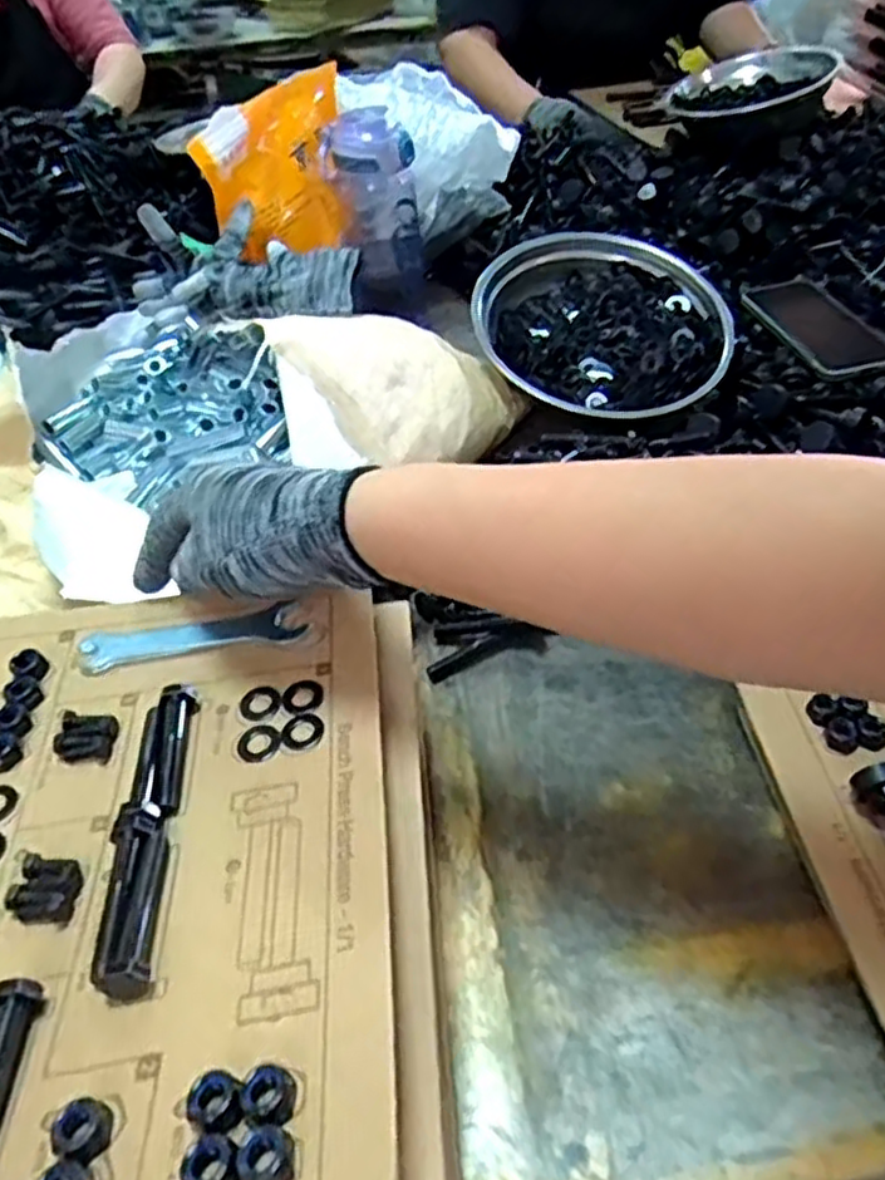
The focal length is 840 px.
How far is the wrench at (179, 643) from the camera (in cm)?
42.7
